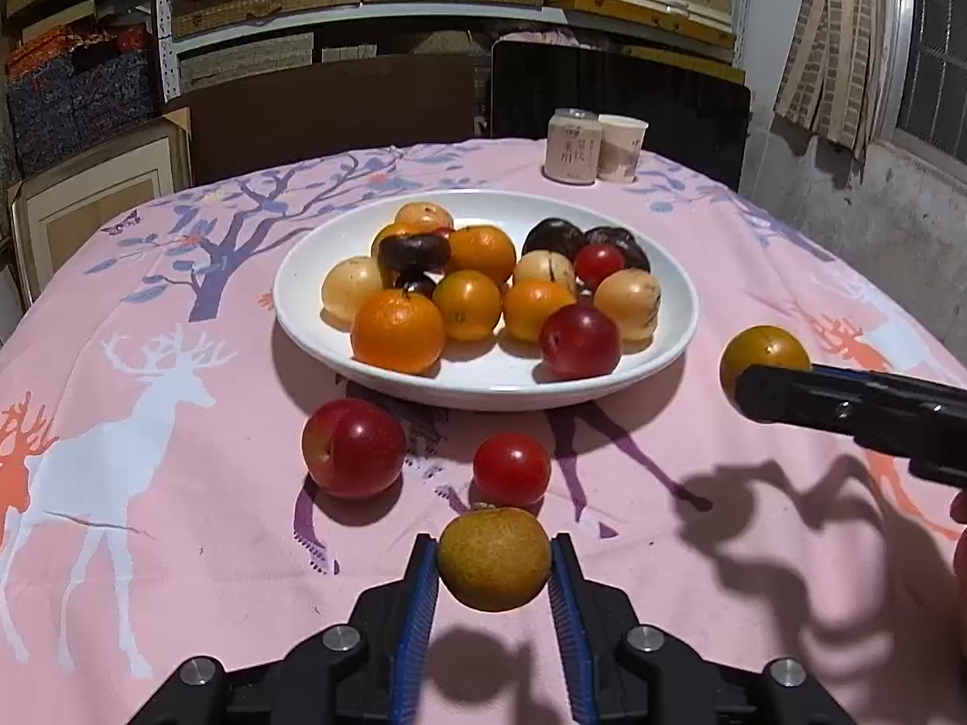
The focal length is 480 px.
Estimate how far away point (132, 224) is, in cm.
43.7
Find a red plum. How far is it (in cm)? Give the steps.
Location: (353, 449)
Endpoints: (354, 398), (354, 500)
Apparent span = 500 − 398 = 102 px
Real span ≈ 3.9 cm
Depth = focal length × real span / apparent span = 480 × 3.9 / 102 = 18.4 cm
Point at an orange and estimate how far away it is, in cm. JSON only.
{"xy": [763, 354], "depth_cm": 14.8}
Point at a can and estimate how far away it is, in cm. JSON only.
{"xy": [572, 147], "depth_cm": 48.4}
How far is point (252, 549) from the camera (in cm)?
16.9
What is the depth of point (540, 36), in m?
1.092
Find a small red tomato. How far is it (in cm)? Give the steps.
Location: (512, 470)
Endpoints: (473, 470), (550, 470)
Apparent span = 550 − 473 = 77 px
Real span ≈ 3.0 cm
Depth = focal length × real span / apparent span = 480 × 3.0 / 77 = 18.7 cm
